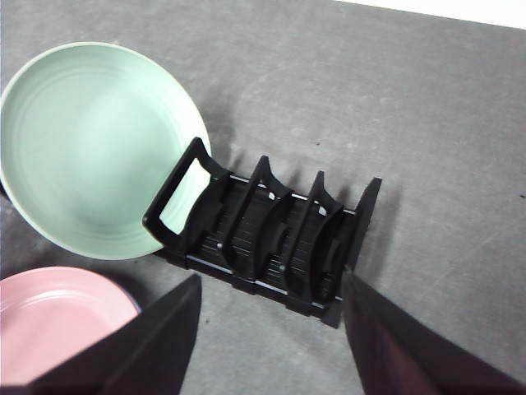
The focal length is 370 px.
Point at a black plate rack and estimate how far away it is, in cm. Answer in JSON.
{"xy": [243, 251], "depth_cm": 36.6}
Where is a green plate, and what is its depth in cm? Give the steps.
Pixel: (99, 123)
Edge pixels: (47, 238), (140, 54)
Apparent size = √((140 − 47)² + (238 − 54)²) = 206 px
Real size ≈ 19.2 cm
Depth = focal length × real size ÷ apparent size = 370 × 19.2 ÷ 206 = 34.5 cm
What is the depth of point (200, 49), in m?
0.566
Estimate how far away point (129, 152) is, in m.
0.375
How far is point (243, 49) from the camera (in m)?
0.558
